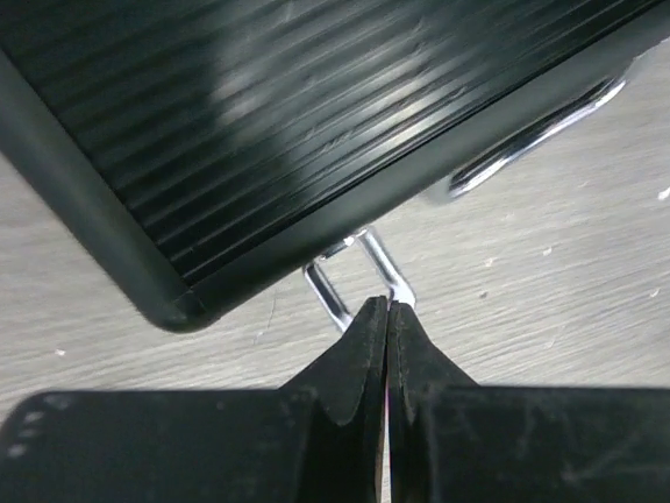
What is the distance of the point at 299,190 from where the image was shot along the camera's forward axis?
0.12m

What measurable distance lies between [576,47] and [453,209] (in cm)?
9.2

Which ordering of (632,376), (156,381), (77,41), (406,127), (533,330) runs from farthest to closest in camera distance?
(632,376) > (533,330) > (156,381) > (406,127) > (77,41)

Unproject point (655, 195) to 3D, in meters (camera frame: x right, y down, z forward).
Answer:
(0.172, -0.030, 0.251)

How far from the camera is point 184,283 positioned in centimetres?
12.1

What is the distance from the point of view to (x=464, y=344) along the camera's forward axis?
0.24 metres

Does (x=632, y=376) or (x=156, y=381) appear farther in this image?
(x=632, y=376)

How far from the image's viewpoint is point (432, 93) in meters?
0.12

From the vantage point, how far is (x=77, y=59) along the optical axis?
0.331 ft

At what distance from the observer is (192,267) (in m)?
0.12

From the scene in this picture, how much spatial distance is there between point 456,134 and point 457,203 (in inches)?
3.44

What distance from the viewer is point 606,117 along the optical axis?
8.80 inches

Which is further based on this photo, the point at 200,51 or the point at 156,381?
the point at 156,381

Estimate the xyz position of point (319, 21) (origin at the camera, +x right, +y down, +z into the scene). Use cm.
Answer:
(-0.3, -5.1, 11.1)

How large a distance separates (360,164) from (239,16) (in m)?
0.04

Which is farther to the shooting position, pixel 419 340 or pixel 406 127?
pixel 406 127

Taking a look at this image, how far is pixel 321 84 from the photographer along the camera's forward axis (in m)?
0.12

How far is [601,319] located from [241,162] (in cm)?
23.8

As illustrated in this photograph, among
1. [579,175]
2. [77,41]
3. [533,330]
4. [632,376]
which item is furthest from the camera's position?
[632,376]

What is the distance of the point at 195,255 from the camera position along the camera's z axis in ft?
0.39

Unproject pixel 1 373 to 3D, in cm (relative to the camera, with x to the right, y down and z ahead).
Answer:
(-11.0, 4.0, 18.0)

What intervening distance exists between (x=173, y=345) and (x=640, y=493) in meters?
0.19

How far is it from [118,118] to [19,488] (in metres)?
0.09
